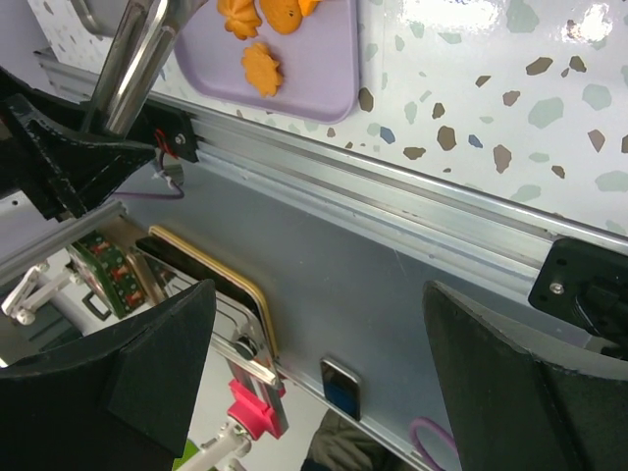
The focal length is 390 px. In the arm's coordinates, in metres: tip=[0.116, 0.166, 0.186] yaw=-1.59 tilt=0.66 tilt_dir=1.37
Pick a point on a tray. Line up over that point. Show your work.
Tray: pixel (317, 56)
Where the gripper would land: (487, 118)
Offset right in the picture ≈ -0.137 m
Offset up in the picture ≈ 0.012 m
Picture right, in the arm's axes = (cos(yaw), sin(yaw)) = (cos(-1.59), sin(-1.59)) = (-0.019, -1.000)
Picture up, in the arm's axes = (-sin(yaw), cos(yaw)) = (1.000, -0.019)
Move = offset right * picture right + offset up * picture up = -0.137 * (-0.019, -1.000) + 0.012 * (1.000, -0.019) = (0.015, 0.137) m
New position = tip + move = (0.116, 0.166) + (0.015, 0.137) = (0.131, 0.303) m
Length of the move = sqrt(0.015^2 + 0.137^2) = 0.138 m
Lined up already (within 0.02 m)? 0.138 >= 0.02, so no
